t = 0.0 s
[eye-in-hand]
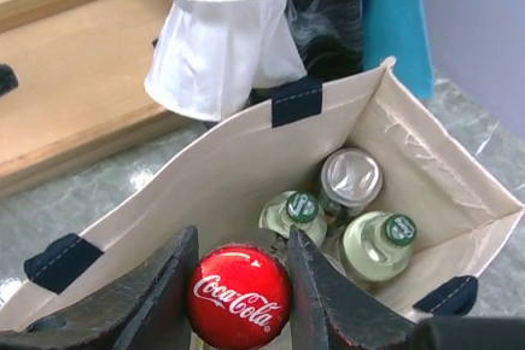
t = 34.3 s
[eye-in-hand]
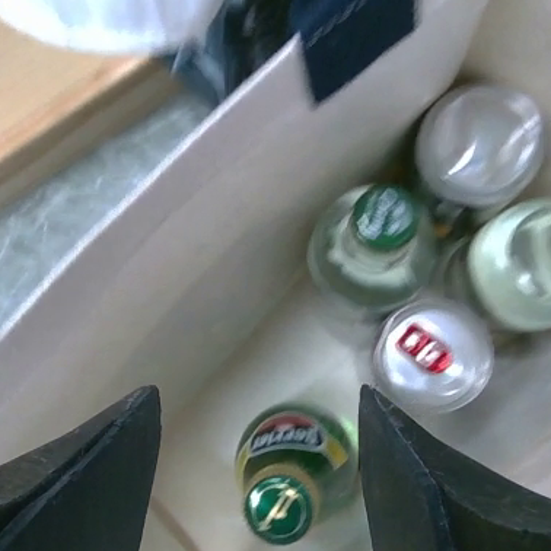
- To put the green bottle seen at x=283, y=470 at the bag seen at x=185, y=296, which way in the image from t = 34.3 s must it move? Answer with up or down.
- up
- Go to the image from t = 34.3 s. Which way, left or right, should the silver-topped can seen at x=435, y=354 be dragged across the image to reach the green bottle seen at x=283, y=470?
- left
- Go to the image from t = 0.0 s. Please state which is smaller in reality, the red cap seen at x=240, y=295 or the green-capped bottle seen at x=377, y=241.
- the red cap
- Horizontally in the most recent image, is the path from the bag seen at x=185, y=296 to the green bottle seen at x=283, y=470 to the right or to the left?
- right
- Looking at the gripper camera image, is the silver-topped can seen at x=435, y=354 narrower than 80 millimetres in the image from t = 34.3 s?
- yes
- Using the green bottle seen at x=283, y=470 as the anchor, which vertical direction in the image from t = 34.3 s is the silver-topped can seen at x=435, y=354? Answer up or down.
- up
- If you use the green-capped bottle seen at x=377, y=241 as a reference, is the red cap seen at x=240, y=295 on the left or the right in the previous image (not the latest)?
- left
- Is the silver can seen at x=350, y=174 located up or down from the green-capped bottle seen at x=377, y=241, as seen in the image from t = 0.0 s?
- up
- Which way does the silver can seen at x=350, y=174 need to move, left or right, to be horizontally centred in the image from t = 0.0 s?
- left
